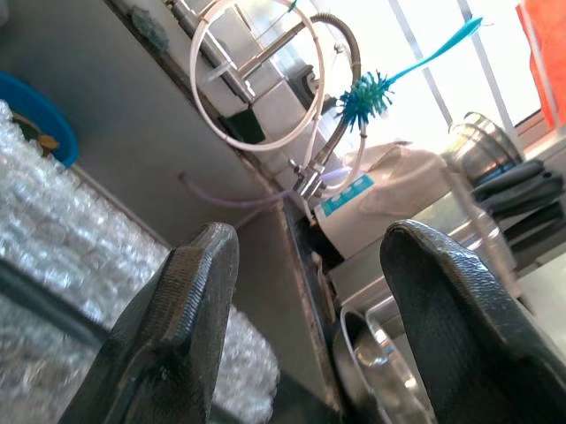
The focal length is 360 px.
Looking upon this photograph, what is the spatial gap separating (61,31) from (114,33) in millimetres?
67

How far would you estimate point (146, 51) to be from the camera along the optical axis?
0.50 metres

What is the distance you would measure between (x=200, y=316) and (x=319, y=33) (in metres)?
0.58

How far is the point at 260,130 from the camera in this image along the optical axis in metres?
0.62

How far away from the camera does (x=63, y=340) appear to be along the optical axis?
10.0 cm

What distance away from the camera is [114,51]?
49.1 centimetres

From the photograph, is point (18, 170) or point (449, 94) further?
point (449, 94)

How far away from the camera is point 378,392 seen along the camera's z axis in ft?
1.23

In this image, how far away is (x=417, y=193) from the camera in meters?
0.57

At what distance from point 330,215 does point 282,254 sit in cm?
14.7

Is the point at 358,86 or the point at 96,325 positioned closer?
the point at 96,325

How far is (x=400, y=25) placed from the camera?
0.61 meters

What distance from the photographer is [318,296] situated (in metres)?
0.45

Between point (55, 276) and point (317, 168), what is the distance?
1.385ft

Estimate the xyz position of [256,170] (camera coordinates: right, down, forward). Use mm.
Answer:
(-52, -71, 612)

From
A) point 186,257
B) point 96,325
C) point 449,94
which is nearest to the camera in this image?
point 186,257

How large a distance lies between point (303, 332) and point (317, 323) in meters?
0.02

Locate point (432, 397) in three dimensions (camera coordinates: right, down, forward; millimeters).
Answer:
(30, 39, 74)

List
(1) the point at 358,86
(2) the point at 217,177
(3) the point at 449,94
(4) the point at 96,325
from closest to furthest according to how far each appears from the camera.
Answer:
(4) the point at 96,325, (1) the point at 358,86, (2) the point at 217,177, (3) the point at 449,94

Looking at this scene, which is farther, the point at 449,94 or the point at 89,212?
the point at 449,94

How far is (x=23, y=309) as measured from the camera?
0.308 ft

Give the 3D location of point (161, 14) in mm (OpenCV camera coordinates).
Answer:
(-182, -286, 508)

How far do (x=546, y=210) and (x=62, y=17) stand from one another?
2.279 ft
